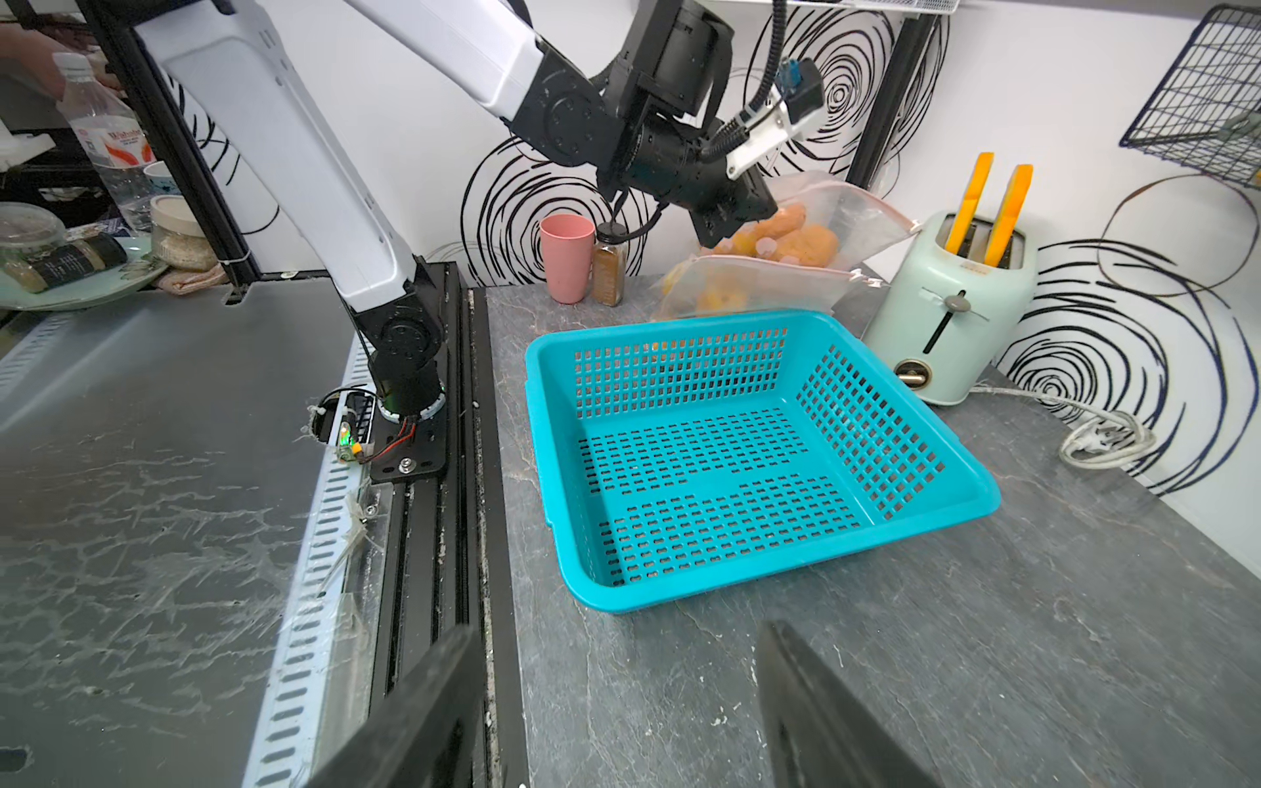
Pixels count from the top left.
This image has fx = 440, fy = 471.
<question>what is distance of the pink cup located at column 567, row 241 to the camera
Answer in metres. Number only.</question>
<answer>0.605</answer>
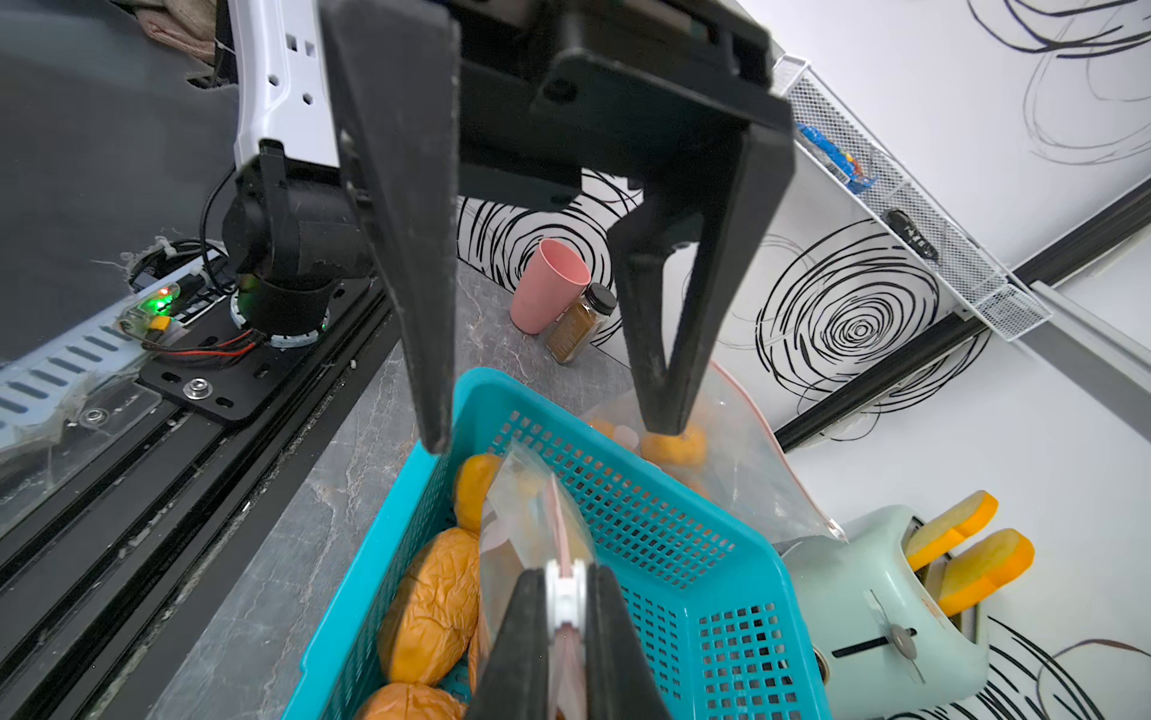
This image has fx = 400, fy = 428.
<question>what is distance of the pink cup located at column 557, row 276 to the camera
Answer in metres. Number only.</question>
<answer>0.482</answer>
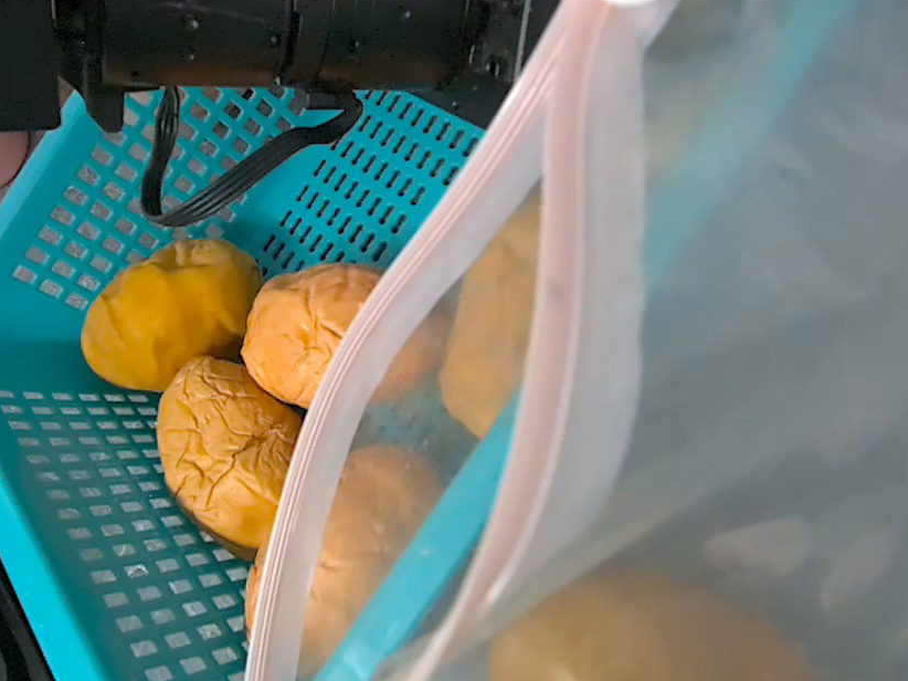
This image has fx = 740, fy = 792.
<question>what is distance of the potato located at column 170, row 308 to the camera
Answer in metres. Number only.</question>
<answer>0.327</answer>
